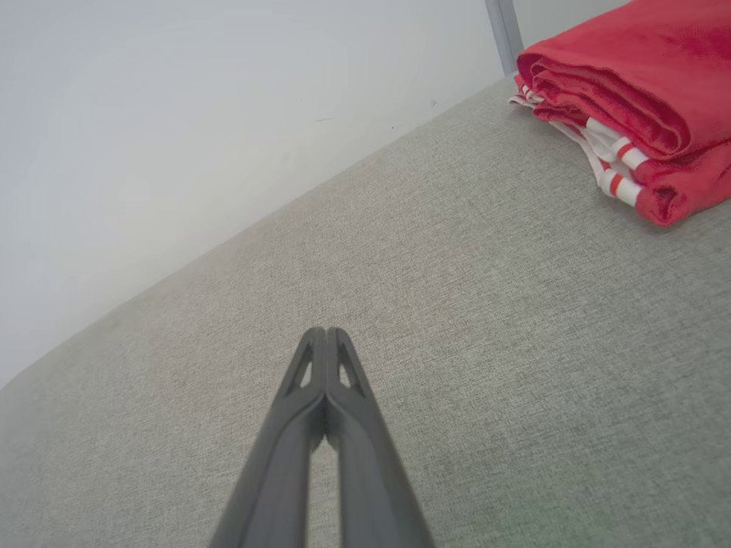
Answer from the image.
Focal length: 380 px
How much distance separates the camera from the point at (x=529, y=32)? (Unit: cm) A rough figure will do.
Somewhere near 54 centimetres.
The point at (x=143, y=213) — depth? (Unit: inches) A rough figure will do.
22 inches from the camera.
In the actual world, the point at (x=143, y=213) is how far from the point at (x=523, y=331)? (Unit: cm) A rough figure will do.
approx 59 centimetres
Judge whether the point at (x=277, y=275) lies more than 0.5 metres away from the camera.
no
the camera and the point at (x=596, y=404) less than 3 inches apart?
no
